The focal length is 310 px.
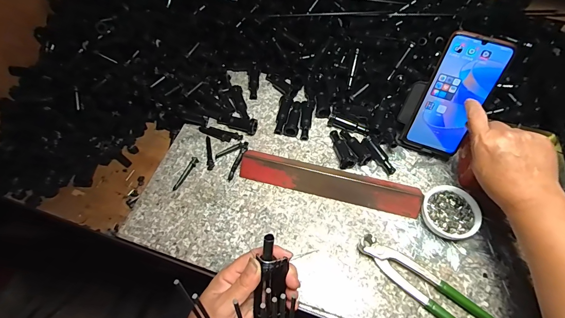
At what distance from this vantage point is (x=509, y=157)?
13.39 inches

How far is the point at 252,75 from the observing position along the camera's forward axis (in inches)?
22.22

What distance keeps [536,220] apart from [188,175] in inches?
16.88

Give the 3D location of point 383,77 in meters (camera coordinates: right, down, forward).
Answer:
(0.162, -0.131, 0.505)

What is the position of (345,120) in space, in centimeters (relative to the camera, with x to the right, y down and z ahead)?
(10.1, -6.2, 50.9)

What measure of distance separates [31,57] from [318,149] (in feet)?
1.604

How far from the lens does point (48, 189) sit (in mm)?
489

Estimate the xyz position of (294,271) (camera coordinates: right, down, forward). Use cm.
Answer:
(1.2, 11.4, 31.7)

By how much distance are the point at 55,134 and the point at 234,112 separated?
0.286 meters

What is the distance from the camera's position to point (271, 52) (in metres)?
0.582

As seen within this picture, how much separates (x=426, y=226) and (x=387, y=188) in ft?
0.240

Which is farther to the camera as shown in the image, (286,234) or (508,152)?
(286,234)

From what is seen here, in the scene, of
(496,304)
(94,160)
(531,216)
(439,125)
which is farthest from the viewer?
(94,160)

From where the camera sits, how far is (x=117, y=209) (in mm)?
480

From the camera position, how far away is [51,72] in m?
0.505

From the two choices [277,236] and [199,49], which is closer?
[277,236]

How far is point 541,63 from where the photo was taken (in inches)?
20.23

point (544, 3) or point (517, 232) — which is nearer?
point (517, 232)

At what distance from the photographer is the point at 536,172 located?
33.2cm

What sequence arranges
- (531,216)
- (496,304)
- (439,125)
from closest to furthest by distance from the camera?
(531,216) → (496,304) → (439,125)

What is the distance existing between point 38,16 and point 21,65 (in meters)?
0.084

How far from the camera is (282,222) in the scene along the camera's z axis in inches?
17.27

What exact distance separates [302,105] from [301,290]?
288mm
